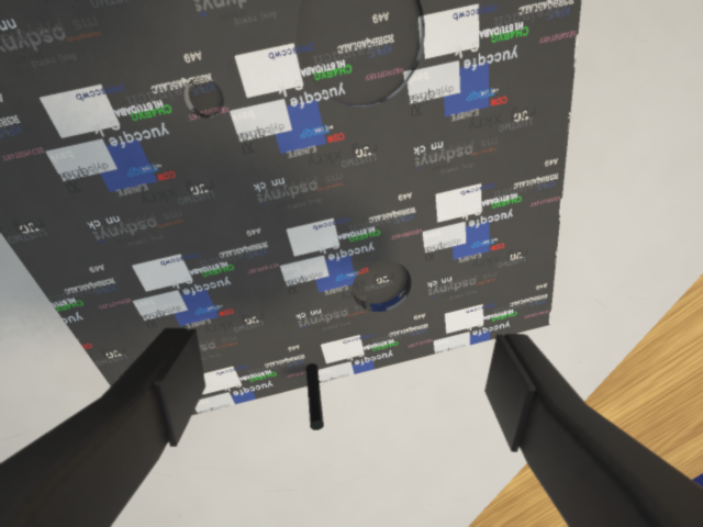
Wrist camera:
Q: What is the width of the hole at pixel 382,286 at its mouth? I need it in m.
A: 0.023 m
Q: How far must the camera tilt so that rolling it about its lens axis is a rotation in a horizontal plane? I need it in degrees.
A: 30 deg
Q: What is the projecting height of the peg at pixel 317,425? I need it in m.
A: 0.029 m
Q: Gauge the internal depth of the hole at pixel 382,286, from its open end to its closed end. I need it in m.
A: 0.006 m
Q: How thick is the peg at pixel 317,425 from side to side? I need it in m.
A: 0.005 m
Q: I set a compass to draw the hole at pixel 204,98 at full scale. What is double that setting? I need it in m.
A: 0.011 m
